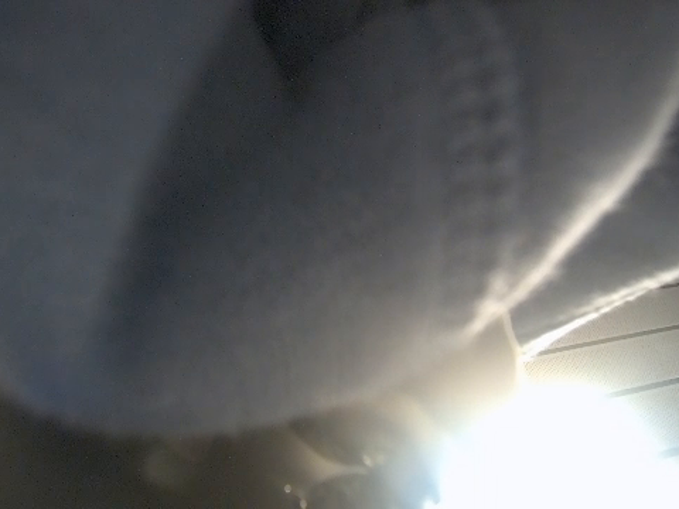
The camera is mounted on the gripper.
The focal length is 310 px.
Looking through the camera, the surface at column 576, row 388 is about 1.403 metres away.
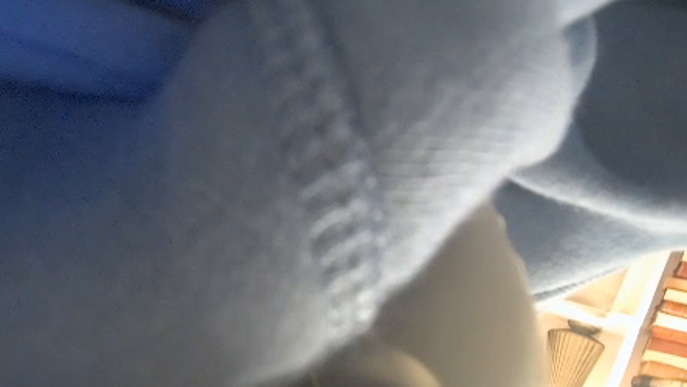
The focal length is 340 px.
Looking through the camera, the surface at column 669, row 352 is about 0.522 metres away.
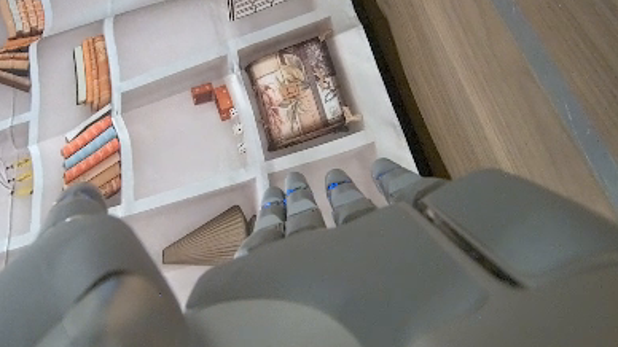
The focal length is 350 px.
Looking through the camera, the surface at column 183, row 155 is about 0.494 metres away.
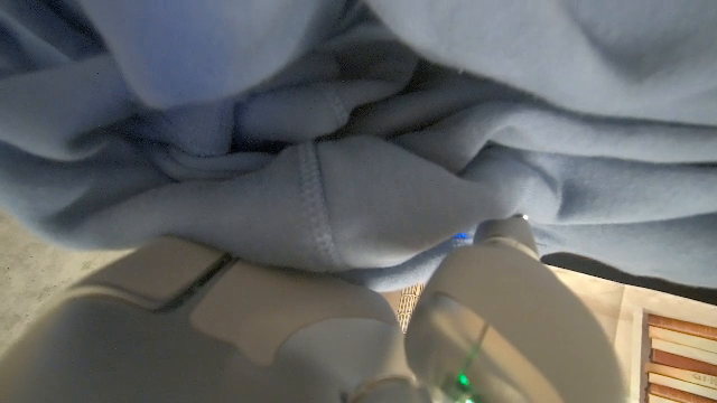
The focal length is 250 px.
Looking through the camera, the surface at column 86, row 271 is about 0.351 metres away.
